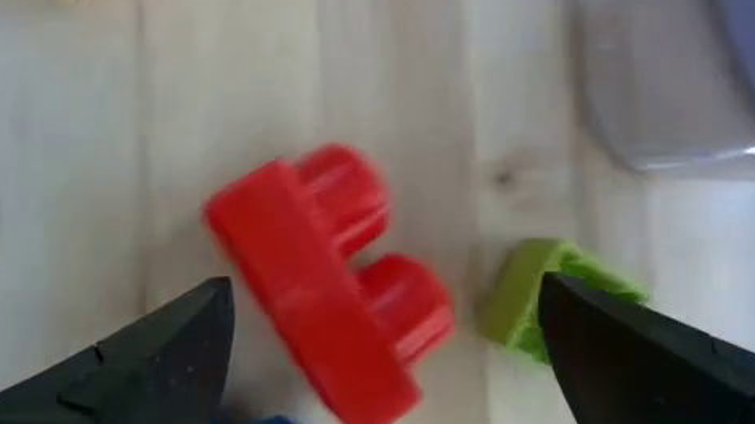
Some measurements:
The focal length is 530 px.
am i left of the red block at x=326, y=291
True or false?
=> False.
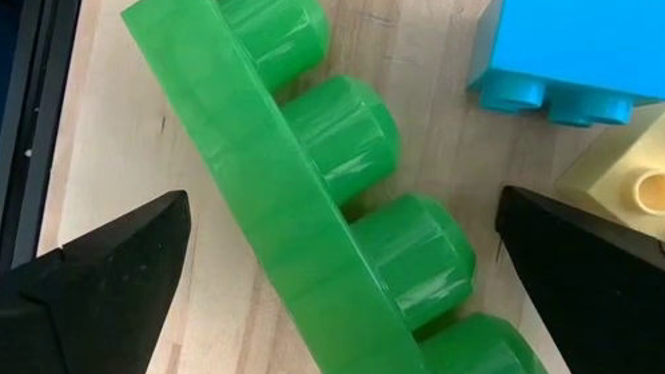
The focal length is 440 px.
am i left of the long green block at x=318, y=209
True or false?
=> False.
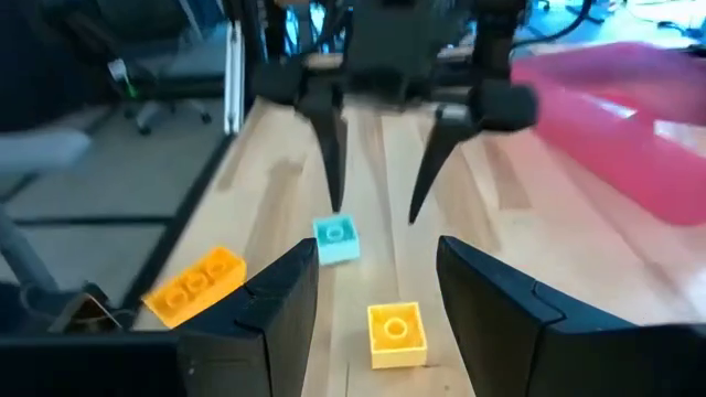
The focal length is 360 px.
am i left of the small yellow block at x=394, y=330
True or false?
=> True.
